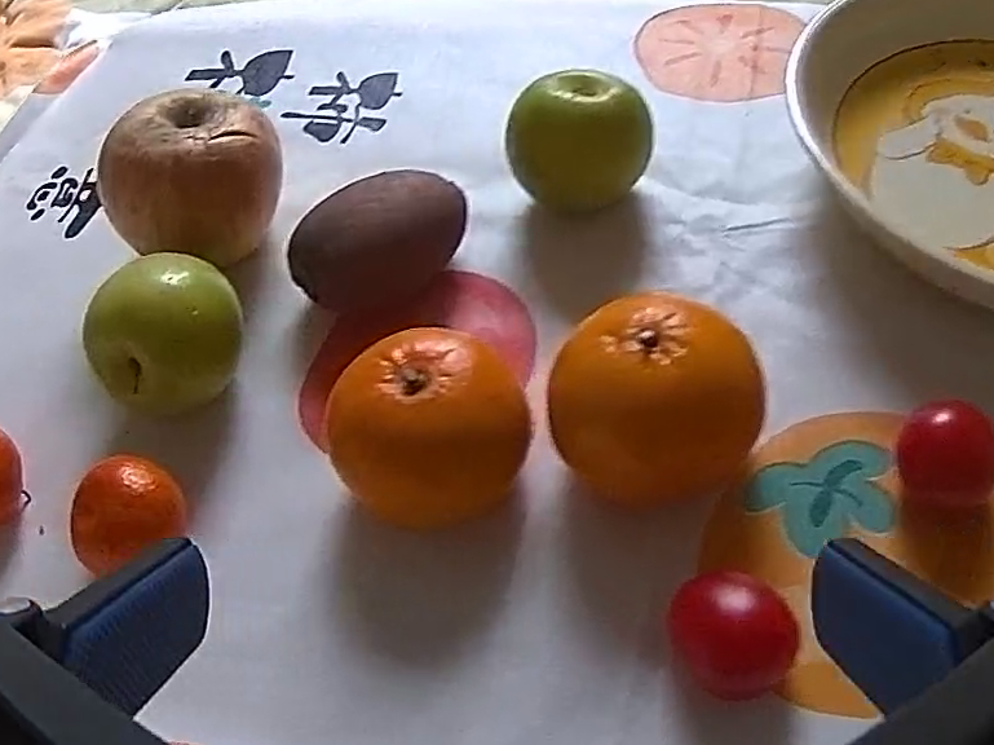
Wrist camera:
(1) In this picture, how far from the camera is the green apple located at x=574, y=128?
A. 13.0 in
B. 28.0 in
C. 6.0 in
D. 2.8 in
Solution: A. 13.0 in
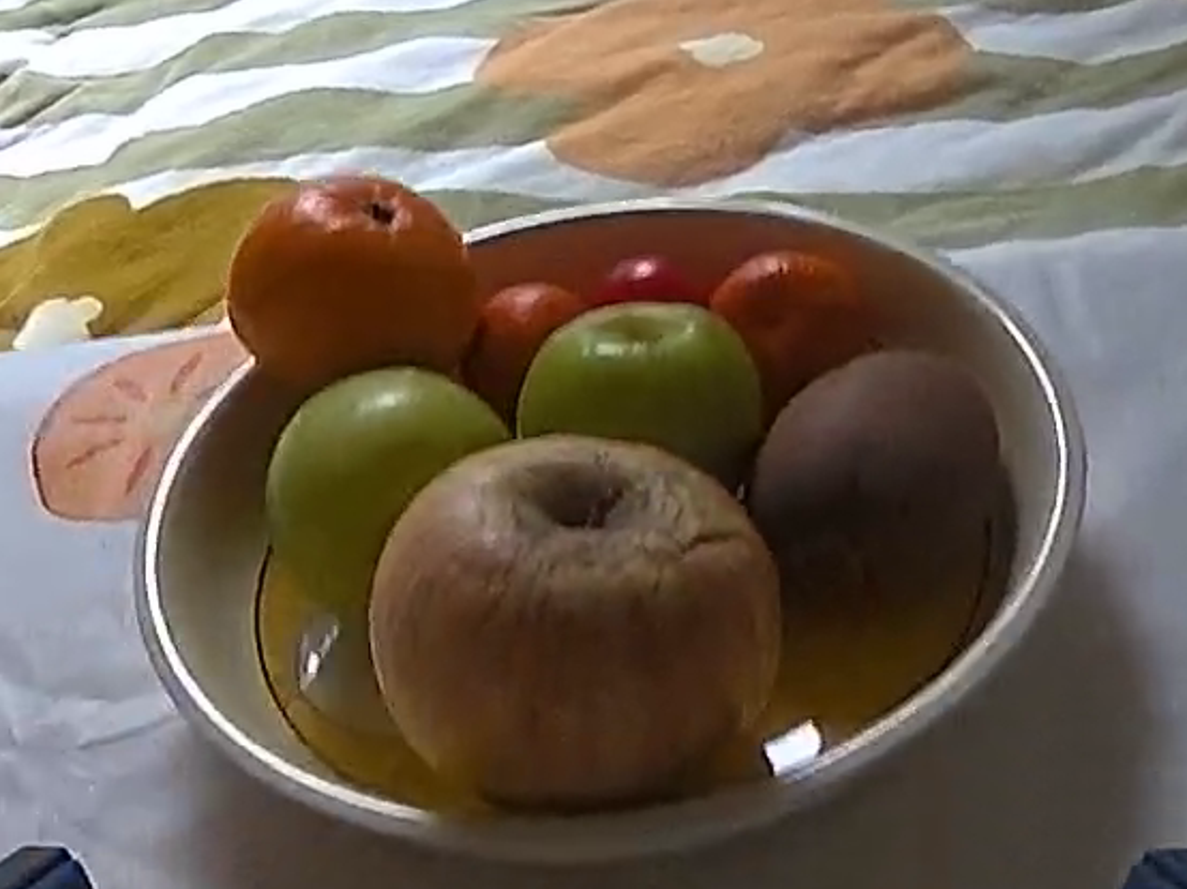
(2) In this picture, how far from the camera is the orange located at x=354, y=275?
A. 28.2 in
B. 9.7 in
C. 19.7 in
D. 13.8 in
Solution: D. 13.8 in
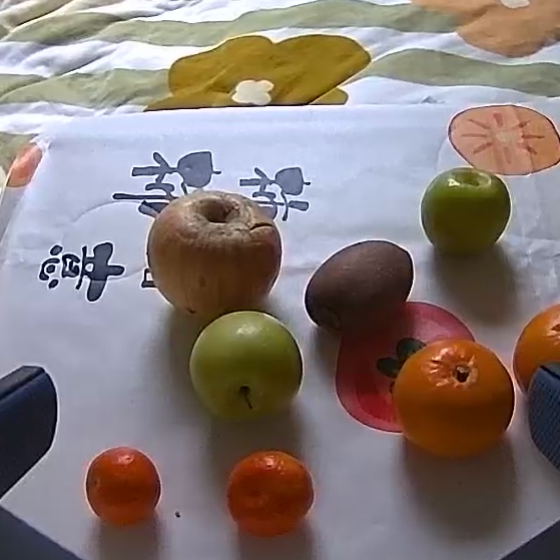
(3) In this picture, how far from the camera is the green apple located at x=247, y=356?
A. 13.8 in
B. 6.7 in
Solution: A. 13.8 in
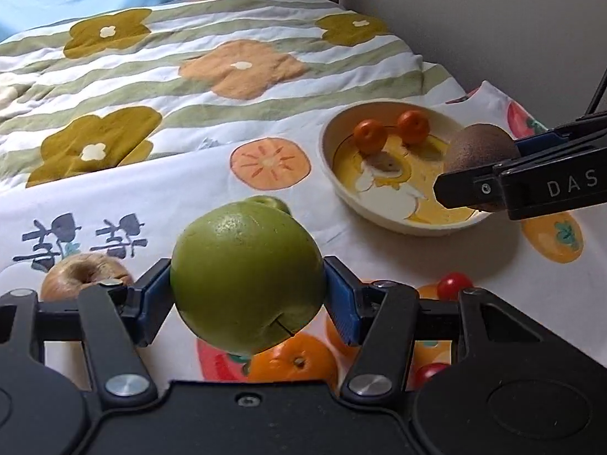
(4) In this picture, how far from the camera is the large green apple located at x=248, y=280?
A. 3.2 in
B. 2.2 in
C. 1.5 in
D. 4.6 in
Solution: D. 4.6 in
